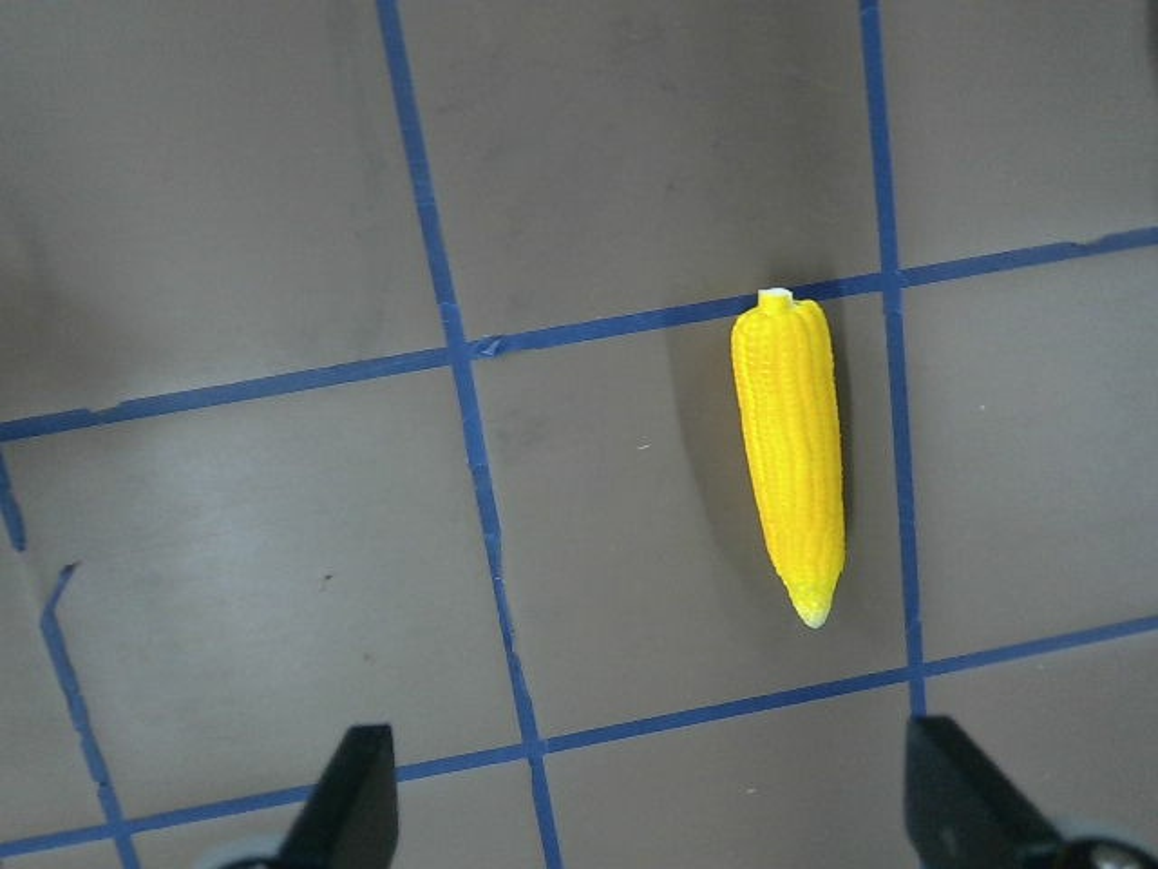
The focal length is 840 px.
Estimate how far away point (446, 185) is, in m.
0.42
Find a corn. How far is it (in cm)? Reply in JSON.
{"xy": [782, 344], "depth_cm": 41.0}
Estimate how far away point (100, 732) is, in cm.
47.2
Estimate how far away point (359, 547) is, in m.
0.46
